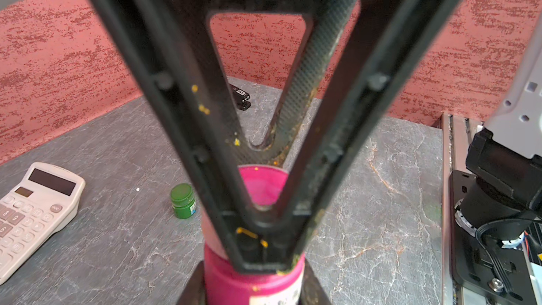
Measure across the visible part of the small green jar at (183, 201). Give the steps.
Actual span ~ 4.8 cm
Edges: (179, 184), (187, 218)
Span in pixels = sqrt((187 - 179)**2 + (218 - 184)**2) = 35 px
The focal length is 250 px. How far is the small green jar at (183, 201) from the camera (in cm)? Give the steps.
Depth = focal length * actual span / span in pixels = 250 * 4.8 / 35 = 34.3 cm
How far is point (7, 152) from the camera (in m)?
0.507
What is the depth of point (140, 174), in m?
0.442
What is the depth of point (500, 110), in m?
0.226
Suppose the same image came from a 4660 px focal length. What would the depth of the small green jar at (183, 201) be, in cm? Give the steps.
Depth = focal length * actual span / span in pixels = 4660 * 4.8 / 35 = 639.1 cm
